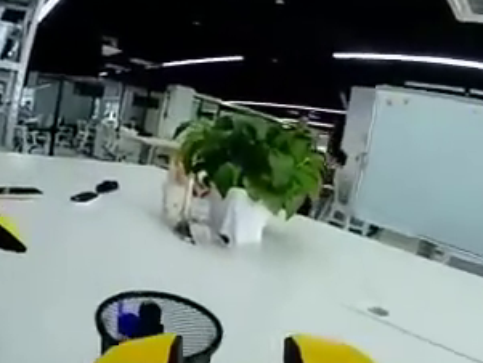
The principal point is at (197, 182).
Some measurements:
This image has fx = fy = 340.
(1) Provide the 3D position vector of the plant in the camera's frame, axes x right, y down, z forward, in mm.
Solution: (96, -58, 715)
